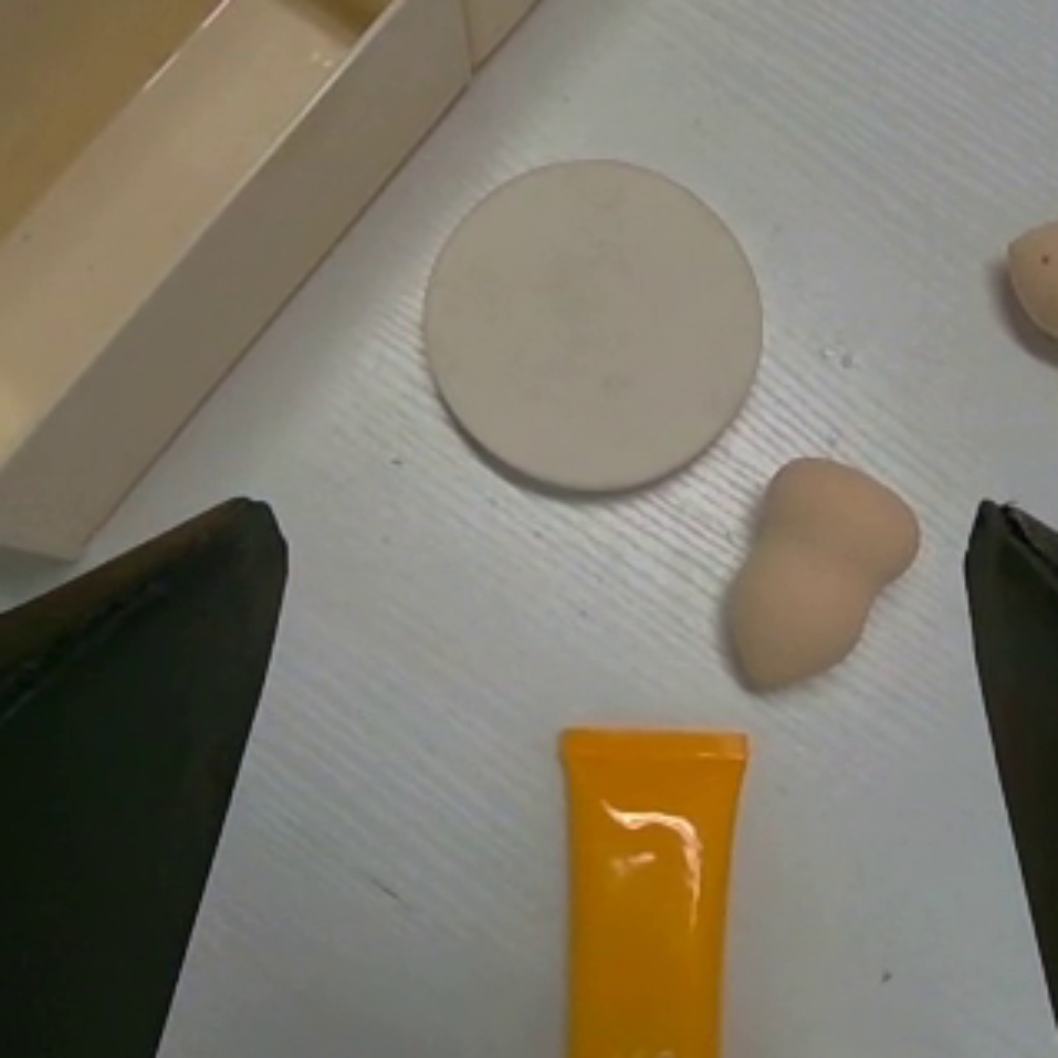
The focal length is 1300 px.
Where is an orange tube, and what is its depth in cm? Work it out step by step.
Location: (651, 794)
Edge pixels: (572, 946), (721, 946)
Size in pixels = 721 - 572 = 149 px
Physical size: about 3.5 cm
Distance from the camera = focal length * physical size / size in pixels = 1300 * 3.5 / 149 = 30.5 cm
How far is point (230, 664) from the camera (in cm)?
13.4
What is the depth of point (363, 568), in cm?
33.0
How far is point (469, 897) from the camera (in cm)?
31.4
